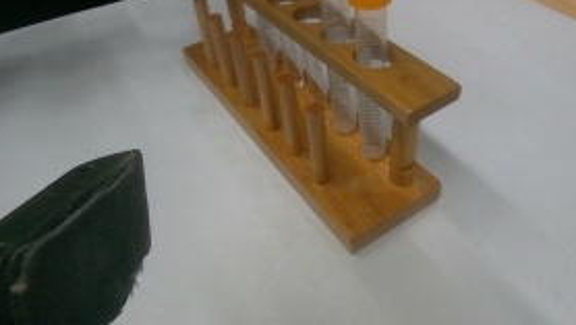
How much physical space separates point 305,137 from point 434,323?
13.9 centimetres

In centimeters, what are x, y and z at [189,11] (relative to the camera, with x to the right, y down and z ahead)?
(-10.2, -15.9, 47.2)

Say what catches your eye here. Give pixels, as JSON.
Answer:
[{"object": "rack", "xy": [328, 102]}]

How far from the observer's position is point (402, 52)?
23.3 cm

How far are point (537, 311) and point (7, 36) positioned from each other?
1.693ft

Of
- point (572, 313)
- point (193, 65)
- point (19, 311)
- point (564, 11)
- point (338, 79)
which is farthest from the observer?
point (564, 11)

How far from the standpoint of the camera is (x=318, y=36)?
0.254 meters

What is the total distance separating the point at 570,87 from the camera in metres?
0.331

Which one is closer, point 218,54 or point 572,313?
point 572,313

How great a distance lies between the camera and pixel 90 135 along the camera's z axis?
346mm

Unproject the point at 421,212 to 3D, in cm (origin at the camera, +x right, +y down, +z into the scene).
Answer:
(8.0, 3.0, 26.6)

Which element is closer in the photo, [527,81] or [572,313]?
[572,313]

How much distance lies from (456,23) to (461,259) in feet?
0.848

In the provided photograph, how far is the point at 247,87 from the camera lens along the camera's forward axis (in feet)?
1.037

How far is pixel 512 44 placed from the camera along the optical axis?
0.379m

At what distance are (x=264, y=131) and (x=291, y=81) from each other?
65 mm

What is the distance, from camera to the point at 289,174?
283 millimetres

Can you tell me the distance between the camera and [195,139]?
330mm
